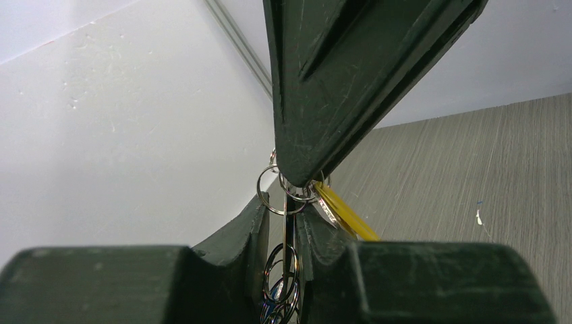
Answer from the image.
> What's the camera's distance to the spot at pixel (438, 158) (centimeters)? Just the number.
54.5
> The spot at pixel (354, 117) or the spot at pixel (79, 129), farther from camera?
spot at pixel (79, 129)
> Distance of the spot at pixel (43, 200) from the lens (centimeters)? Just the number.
55.3
